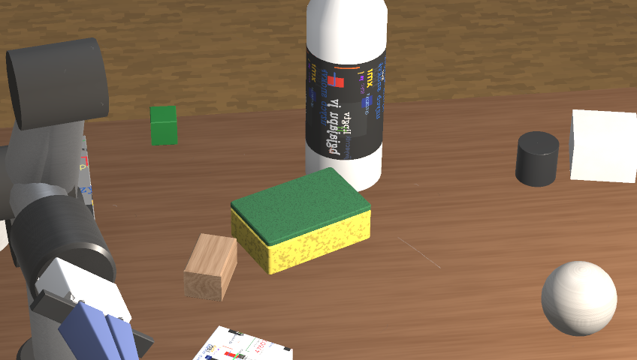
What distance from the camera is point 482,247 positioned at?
1.759 metres

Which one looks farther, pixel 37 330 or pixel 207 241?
pixel 207 241

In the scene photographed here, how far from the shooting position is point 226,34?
339.0 centimetres

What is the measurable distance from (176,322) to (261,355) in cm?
11.0

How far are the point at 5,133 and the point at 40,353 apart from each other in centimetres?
40.5

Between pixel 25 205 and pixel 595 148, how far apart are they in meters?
0.671

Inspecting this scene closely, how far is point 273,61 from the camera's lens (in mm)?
3317

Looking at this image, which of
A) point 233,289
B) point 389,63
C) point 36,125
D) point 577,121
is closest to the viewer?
point 36,125

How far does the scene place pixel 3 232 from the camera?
1.740 m

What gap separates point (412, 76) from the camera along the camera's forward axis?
3.283 metres

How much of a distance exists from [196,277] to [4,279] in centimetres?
18.2

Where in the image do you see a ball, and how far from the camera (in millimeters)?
[578,298], 1615 millimeters

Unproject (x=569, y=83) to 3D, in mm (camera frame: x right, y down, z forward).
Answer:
(442, -170, 3271)

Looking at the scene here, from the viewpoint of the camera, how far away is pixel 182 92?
3234 mm

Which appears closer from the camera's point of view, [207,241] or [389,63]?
[207,241]

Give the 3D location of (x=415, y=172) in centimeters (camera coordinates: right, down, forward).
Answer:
(9.7, -0.8, 185.5)

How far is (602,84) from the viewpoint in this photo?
128.76 inches

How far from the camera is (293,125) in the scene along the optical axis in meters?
1.918
